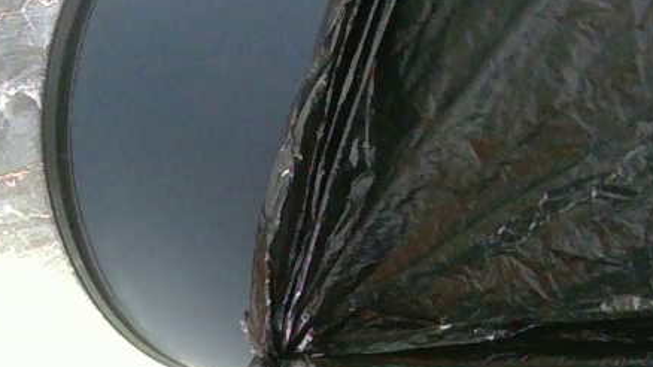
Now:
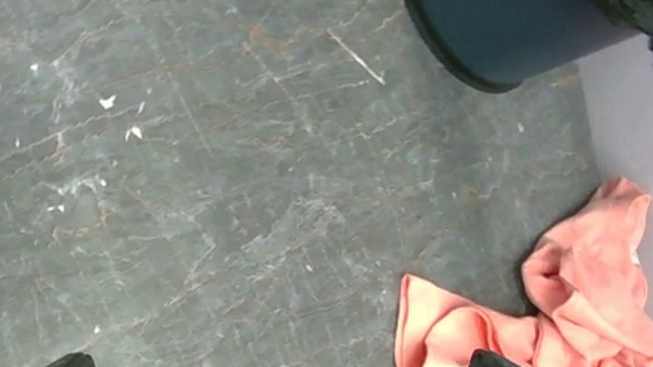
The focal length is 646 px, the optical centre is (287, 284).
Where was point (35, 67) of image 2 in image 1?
out of view
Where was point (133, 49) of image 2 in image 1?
out of view
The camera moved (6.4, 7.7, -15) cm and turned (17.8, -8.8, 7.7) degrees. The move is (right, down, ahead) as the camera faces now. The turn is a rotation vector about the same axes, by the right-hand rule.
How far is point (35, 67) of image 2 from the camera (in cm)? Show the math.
In image 1: out of view, so can't triangulate
Depth by eye ≈ 37.6 cm
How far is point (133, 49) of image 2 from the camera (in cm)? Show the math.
In image 1: out of view, so can't triangulate
Depth by eye ≈ 41.5 cm
